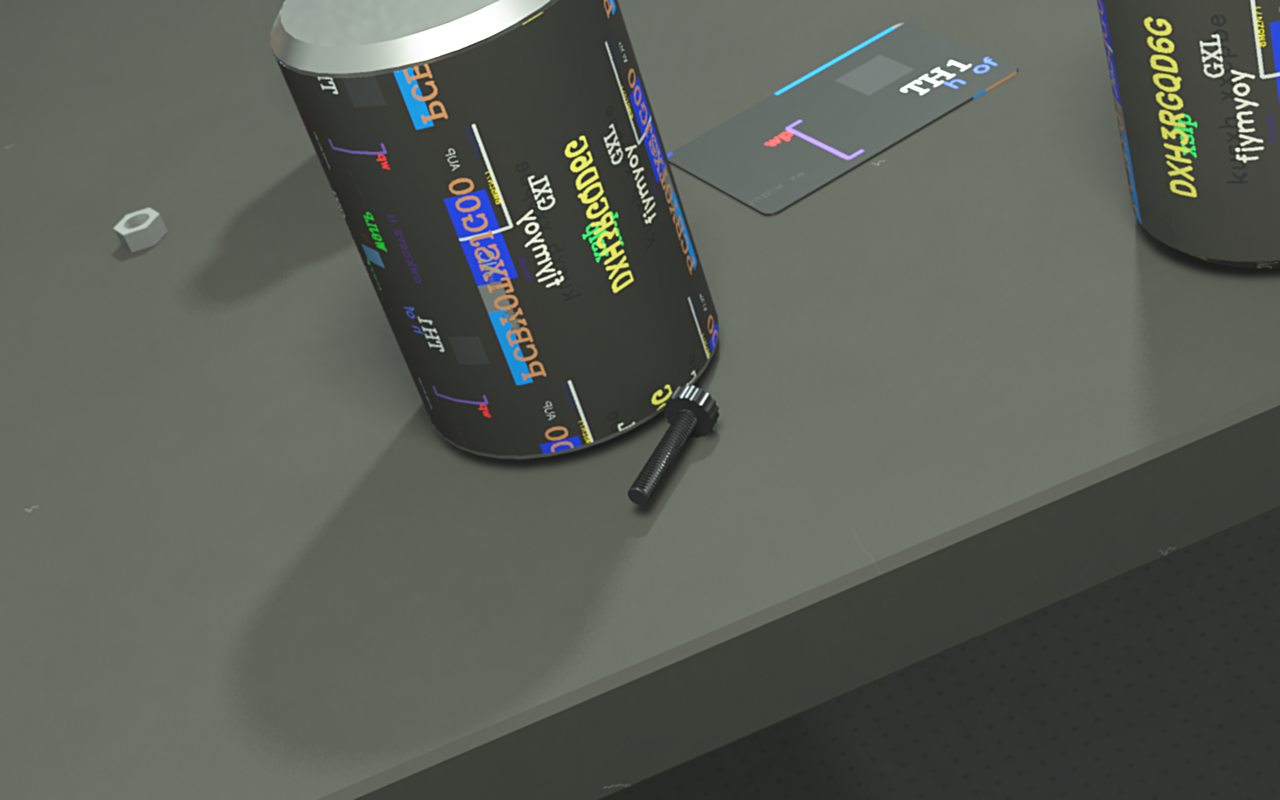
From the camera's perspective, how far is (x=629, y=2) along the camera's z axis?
0.67 meters

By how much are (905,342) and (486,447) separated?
10.0 cm

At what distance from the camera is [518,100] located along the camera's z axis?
0.42 m

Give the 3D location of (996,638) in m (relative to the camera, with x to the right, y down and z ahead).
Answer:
(0.301, 0.201, 1.748)

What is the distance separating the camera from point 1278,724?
5.208ft

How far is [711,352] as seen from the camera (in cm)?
48.7

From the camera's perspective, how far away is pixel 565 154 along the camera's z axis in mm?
435

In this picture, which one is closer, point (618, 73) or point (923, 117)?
point (618, 73)

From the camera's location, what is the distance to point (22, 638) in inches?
18.96

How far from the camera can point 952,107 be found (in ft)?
1.82

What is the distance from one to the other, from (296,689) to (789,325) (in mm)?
146

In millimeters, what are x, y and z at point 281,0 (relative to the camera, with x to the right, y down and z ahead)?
(-131, -146, 759)

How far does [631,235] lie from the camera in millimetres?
454

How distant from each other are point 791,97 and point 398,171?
0.601 feet

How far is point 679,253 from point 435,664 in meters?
0.11

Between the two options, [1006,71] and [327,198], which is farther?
[327,198]

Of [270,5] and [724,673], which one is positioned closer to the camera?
[724,673]
